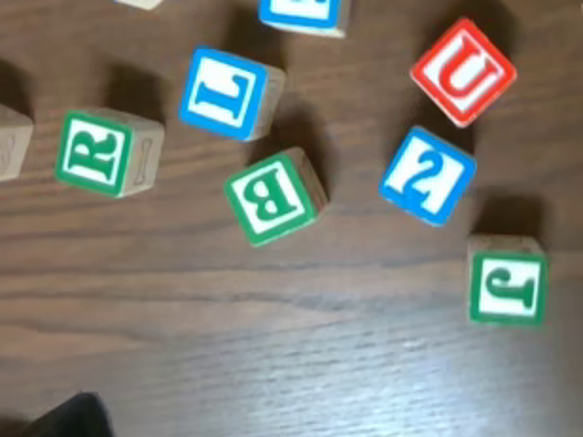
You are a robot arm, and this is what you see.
Prompt: Please compute the straight-line distance between the spot at pixel [406, 12] and the spot at pixel [360, 343]. Use centimeters.
Response: That's roughly 15.0 centimetres.

Prompt: Please compute the straight-line distance between the spot at pixel [413, 34] and the spot at pixel [538, 407]. Use centimeters.
Response: That's roughly 18.0 centimetres.

Prompt: Please compute the straight-line distance between the spot at pixel [169, 320] and the spot at pixel [366, 333]. Use centimeters.
Response: That's roughly 9.4 centimetres.

Prompt: Depth of the spot at pixel [25, 156] from the viewer? Use centimeters.
Response: Around 30.6 centimetres.

Prompt: Which of the spot at pixel [406, 12] and the spot at pixel [169, 320] is at the front, depth-wise?
Response: Closer: the spot at pixel [406, 12]

